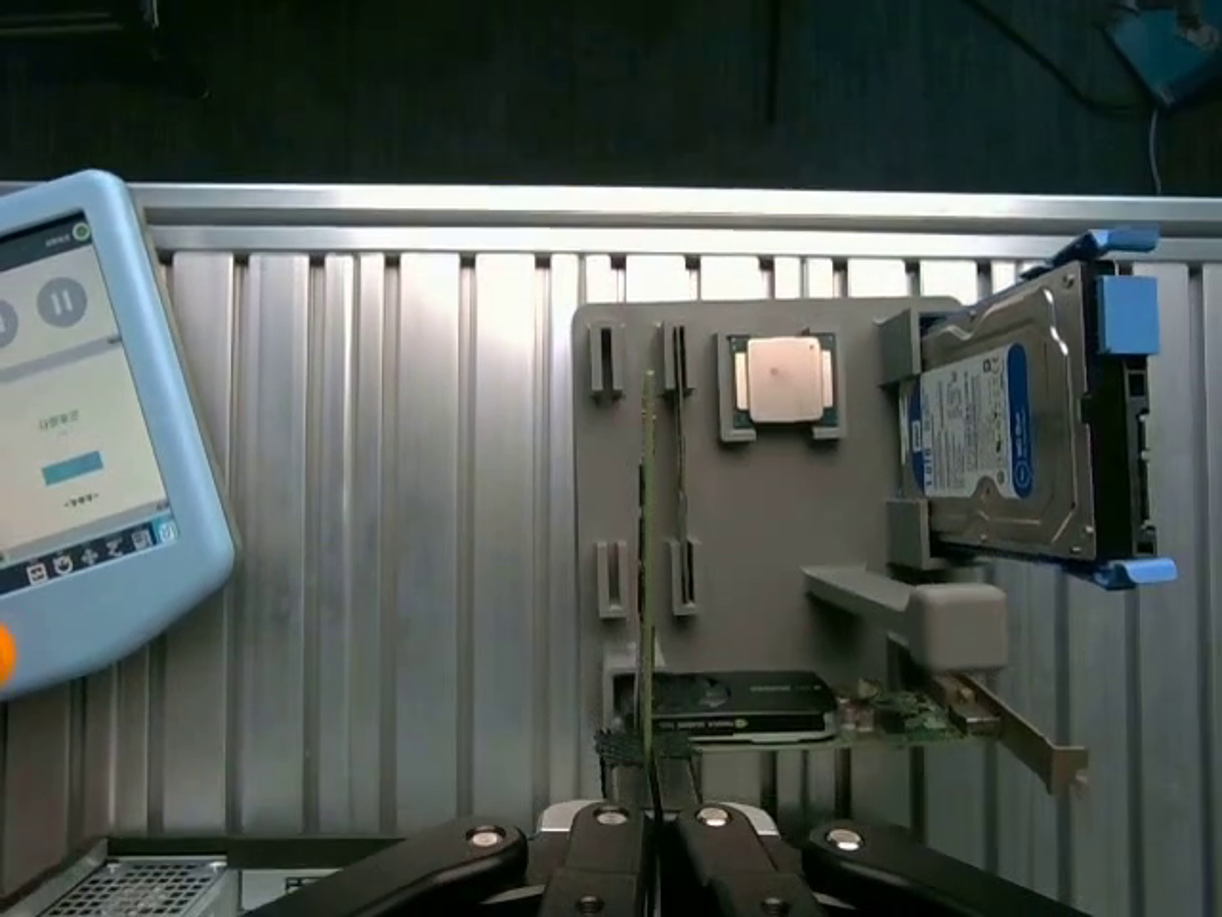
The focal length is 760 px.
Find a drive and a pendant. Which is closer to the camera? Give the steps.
Drive: at (1012, 432), depth: about 28.2 cm
Pendant: at (77, 421), depth: about 35.3 cm
Comparison: 28.2 < 35.3
Answer: drive
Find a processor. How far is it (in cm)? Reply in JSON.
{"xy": [785, 381], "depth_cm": 37.6}
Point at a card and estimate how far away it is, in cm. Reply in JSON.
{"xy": [917, 715], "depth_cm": 33.4}
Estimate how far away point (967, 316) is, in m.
0.313
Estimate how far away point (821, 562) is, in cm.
38.8
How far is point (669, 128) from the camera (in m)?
1.275
